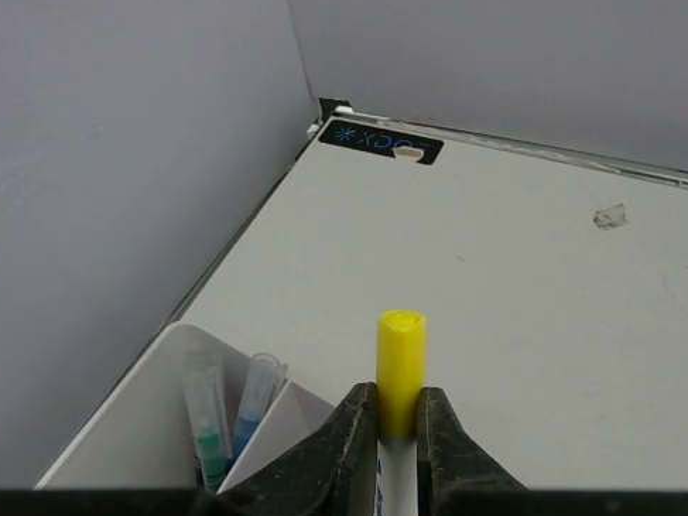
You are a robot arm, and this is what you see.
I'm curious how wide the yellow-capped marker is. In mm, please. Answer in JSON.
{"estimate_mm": 11}

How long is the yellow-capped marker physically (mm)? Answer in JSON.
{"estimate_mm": 31}

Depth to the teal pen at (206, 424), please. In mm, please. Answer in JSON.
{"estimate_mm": 231}

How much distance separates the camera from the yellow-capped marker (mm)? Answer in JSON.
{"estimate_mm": 128}

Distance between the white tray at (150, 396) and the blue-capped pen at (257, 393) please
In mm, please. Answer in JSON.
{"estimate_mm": 41}

